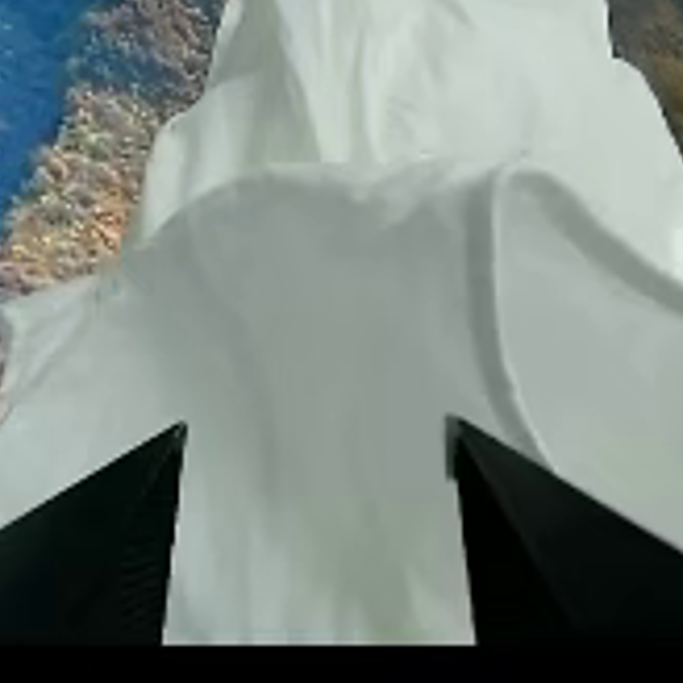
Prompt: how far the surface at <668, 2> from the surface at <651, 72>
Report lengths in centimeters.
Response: It comes to 5.4 cm.

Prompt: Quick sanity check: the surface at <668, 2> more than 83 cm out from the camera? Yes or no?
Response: no

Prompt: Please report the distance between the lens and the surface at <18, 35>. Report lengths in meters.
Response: The depth is 0.375 m.

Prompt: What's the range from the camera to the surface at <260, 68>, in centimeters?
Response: Depth: 37.8 cm.

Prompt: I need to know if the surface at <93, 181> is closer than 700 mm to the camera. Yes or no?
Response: yes

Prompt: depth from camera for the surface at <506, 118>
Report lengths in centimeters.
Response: Estimated at 39.5 cm.

